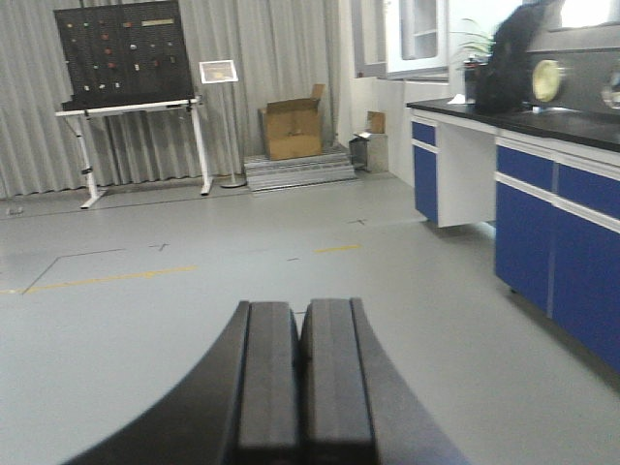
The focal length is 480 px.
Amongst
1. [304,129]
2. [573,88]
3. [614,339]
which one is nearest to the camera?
[614,339]

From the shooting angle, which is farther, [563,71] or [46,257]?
[46,257]

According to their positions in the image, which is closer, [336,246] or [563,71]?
[563,71]

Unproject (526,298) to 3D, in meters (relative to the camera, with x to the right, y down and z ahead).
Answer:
(0.948, 0.369, 2.012)

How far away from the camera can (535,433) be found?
4.281 ft

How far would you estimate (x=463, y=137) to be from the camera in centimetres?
253.7

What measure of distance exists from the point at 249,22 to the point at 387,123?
1624 millimetres

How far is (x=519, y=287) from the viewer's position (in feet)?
6.22

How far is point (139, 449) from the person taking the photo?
0.223 feet

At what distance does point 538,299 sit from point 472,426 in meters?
0.65

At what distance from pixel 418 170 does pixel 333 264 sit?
84.1 cm

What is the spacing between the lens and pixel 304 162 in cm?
435.1

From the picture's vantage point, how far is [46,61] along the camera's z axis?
4502 millimetres

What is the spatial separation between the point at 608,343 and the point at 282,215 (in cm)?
227.3

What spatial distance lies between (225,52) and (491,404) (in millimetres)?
4021

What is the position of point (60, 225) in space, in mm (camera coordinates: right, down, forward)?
(-1835, 112, 3699)

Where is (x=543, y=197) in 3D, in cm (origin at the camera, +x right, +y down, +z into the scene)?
(83.9, -4.7, 165.3)

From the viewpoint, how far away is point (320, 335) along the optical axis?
0.10 m

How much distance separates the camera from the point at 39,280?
8.758 ft

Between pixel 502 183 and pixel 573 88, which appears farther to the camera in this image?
pixel 502 183

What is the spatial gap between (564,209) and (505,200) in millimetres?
364

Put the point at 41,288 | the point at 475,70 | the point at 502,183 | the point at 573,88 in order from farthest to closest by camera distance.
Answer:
1. the point at 41,288
2. the point at 475,70
3. the point at 502,183
4. the point at 573,88

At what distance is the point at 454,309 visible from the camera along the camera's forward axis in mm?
1970
